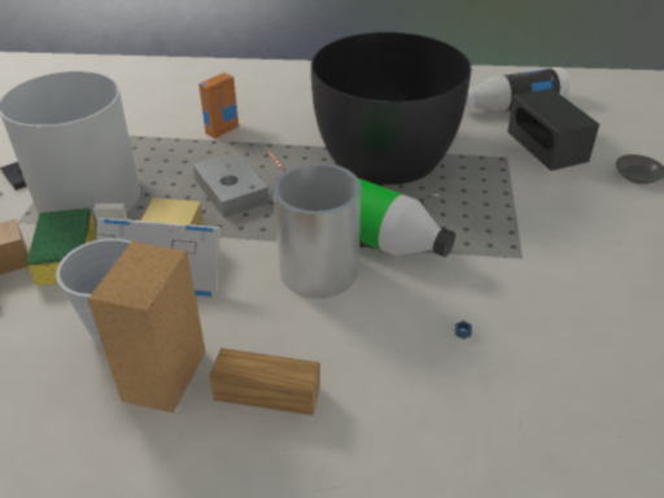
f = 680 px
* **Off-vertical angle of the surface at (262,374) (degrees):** 90°
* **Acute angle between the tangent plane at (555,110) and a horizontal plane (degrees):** 0°
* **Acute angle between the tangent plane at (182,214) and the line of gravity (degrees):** 90°
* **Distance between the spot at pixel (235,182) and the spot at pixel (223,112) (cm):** 15.0 centimeters
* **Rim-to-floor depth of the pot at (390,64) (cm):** 13.0 centimeters
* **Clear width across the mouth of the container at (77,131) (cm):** 12.8 centimeters
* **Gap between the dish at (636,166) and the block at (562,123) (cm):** 3.2 centimeters
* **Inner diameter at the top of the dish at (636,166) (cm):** 5.5 centimeters
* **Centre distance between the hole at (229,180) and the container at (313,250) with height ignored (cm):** 18.1 centimeters
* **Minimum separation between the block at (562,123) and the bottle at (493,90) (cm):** 3.4 centimeters
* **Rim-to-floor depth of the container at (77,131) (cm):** 13.9 centimeters
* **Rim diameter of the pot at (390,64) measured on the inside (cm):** 19.5 centimeters
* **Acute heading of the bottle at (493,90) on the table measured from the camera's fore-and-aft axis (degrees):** 74°
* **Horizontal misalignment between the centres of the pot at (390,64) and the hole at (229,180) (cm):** 22.4 centimeters
